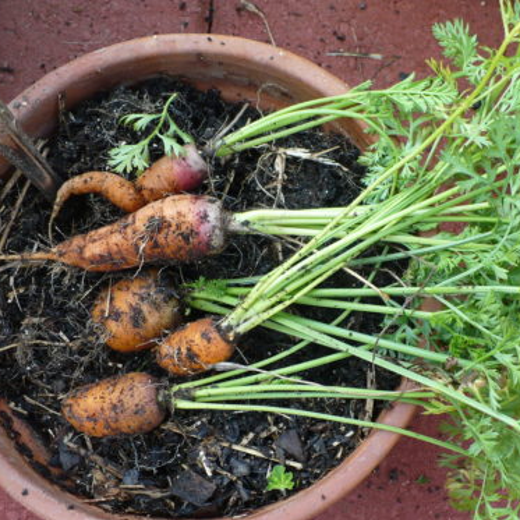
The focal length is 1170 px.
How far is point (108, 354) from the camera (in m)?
0.63
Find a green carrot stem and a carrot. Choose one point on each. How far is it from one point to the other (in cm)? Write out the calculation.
Green carrot stem: pixel (414, 377), depth ≈ 57.0 cm
Carrot: pixel (147, 237), depth ≈ 59.4 cm
Difference in the image plane ≈ 15.1 cm
Depth difference = 59.4 - 57.0 = 2.4 cm
Total distance = √(difference in the image plane² + depth difference²) = √(15.1² + 2.4²) = 15.3 cm
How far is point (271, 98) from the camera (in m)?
0.66
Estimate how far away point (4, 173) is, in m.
0.62
